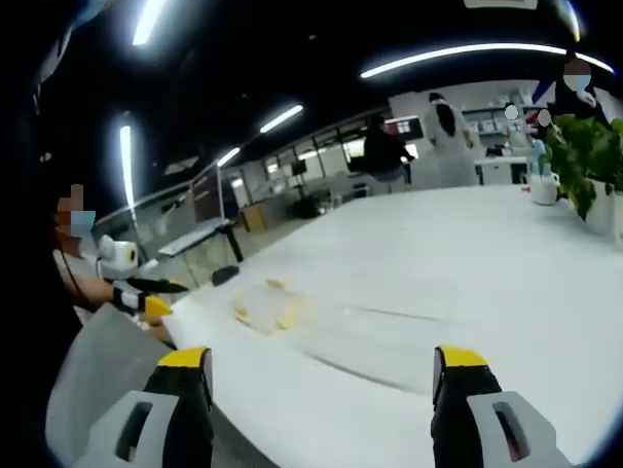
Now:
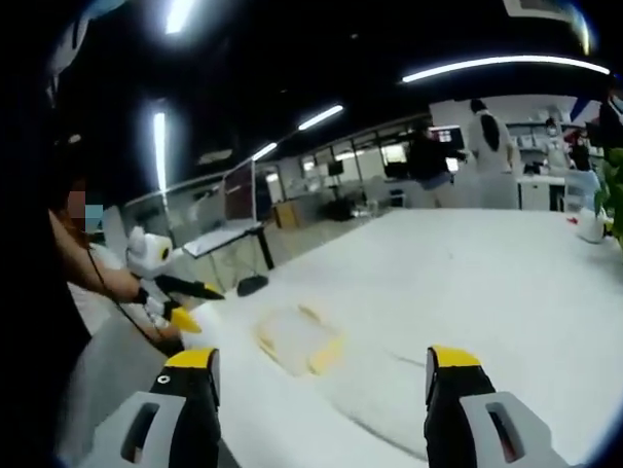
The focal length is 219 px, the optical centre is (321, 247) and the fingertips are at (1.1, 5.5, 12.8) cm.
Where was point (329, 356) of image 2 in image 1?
[297, 315]
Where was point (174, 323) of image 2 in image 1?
[149, 311]
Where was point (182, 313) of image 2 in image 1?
[155, 299]
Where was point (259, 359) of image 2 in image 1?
[234, 327]
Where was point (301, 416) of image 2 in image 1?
[274, 362]
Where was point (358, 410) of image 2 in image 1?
[324, 352]
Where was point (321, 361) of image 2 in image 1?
[289, 319]
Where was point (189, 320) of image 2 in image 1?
[163, 304]
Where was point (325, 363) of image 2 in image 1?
[293, 320]
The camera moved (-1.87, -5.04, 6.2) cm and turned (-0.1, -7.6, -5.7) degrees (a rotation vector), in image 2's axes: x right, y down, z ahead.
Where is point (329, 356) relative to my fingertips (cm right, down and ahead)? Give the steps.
Match in image 1: (297, 315)
Lens distortion: too large to triangulate
Depth by eye ≈ 29.2 cm
Right of the camera ≈ 1.2 cm
Down from the camera ≈ 16.1 cm
From the fingertips = (right, down, depth) - fingertips = (1.2, 16.1, 29.2) - (1.1, 5.5, 12.8) = (0.1, 10.6, 16.4) cm
Is that point where the fingertips would close? no
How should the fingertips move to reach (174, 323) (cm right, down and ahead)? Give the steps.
Match in image 1: (149, 311)
Lens distortion: too large to triangulate
Depth by eye ≈ 25.2 cm
Right of the camera ≈ -21.4 cm
Down from the camera ≈ 11.1 cm
From the fingertips = (right, down, depth) - fingertips = (-21.4, 11.1, 25.2) - (1.1, 5.5, 12.8) = (-22.5, 5.6, 12.4) cm
Is that point where the fingertips would close? no
